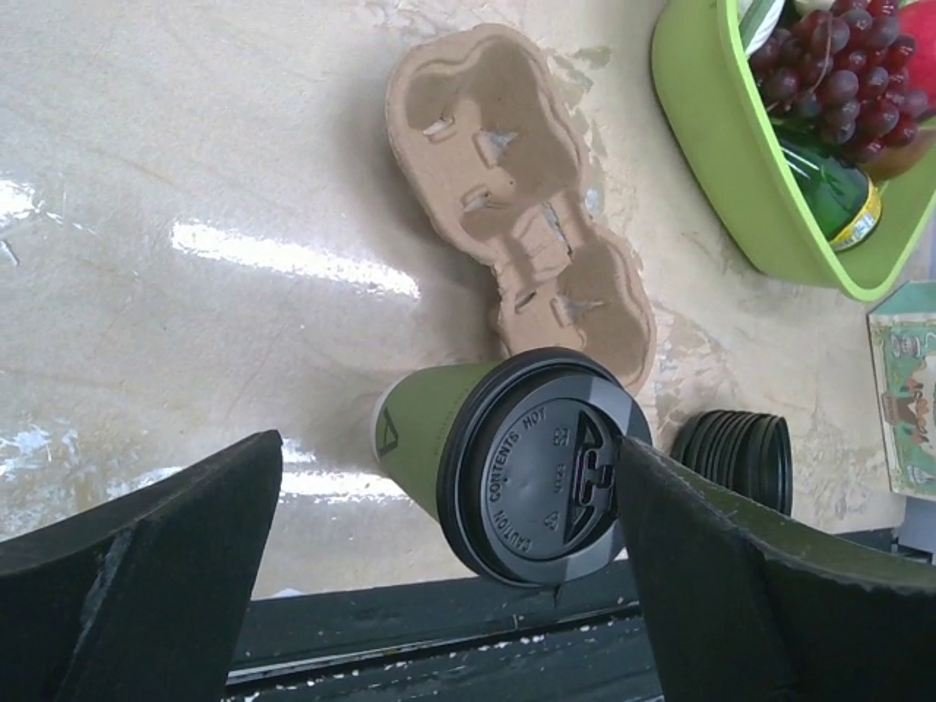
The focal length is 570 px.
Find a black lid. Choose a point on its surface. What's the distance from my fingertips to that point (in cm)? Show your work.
Where the fingertips would meet: at (445, 450), depth: about 14.8 cm
Black lid: at (528, 503), depth: about 20.1 cm
Forward = object depth - fingertip depth = 20.1 - 14.8 = 5.3 cm
Right of the fingertips: about 2.6 cm
Down from the fingertips: about 2.8 cm
Distance = sqrt(forward^2 + right^2 + down^2) = sqrt(5.3^2 + 2.6^2 + 2.8^2) = 6.5 cm
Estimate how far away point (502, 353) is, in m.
0.33
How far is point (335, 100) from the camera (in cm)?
27.5
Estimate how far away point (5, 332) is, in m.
0.21
